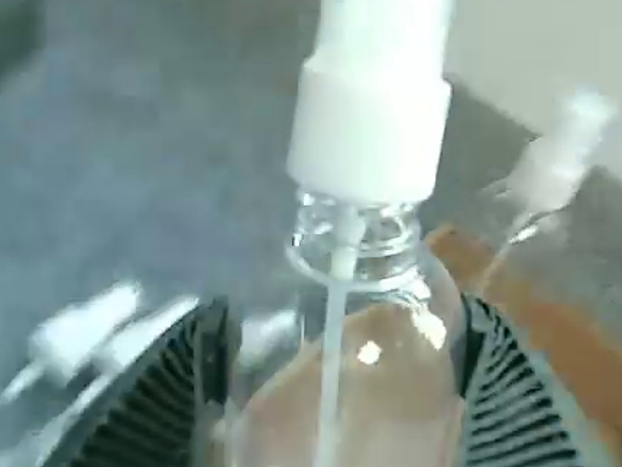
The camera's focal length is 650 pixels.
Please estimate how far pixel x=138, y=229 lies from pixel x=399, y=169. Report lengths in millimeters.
254 mm.
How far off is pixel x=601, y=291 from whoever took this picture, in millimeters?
354 mm.
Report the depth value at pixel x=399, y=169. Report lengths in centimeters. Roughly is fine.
9 cm.
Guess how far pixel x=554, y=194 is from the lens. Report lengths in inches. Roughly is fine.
9 in.
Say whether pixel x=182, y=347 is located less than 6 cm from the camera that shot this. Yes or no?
No.
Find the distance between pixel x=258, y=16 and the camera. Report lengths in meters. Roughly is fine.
0.46 m.
